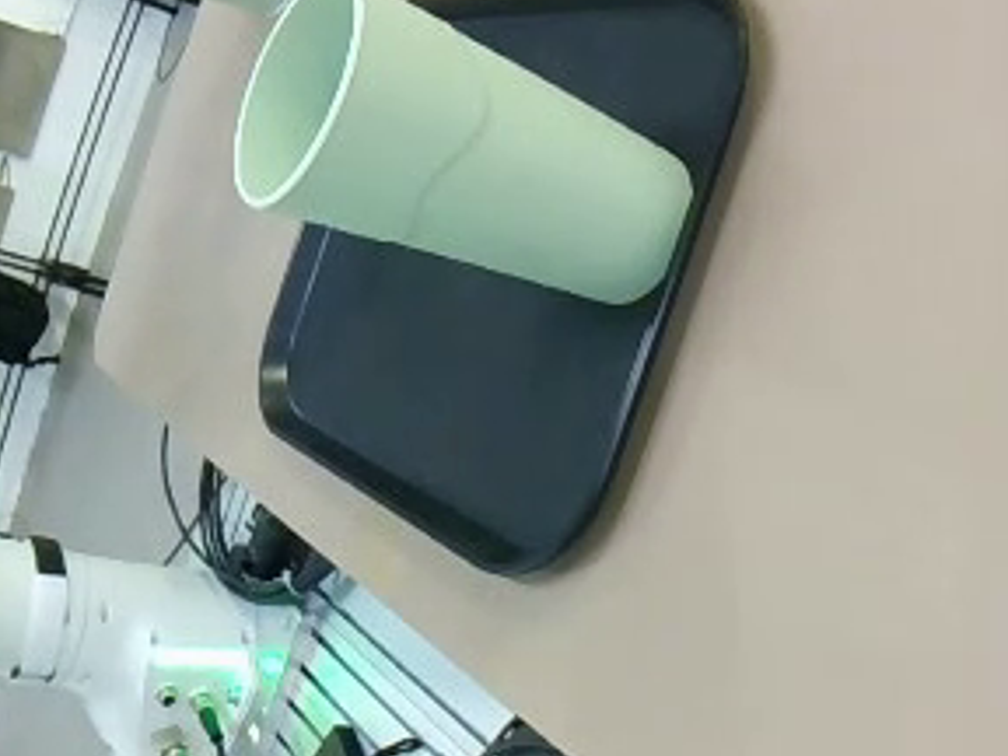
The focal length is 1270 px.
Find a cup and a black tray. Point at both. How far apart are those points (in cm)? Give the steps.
Cup: at (390, 131), depth ≈ 39.1 cm
Black tray: at (467, 393), depth ≈ 57.9 cm
Gap in the image plane ≈ 7.4 cm
Depth gap = 57.9 - 39.1 = 18.8 cm
Straight-line distance = √(gap in the image plane² + depth gap²) = √(7.4² + 18.8²) = 20.2 cm
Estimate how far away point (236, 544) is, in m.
1.033
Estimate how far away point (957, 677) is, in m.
0.337
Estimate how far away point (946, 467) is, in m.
0.355
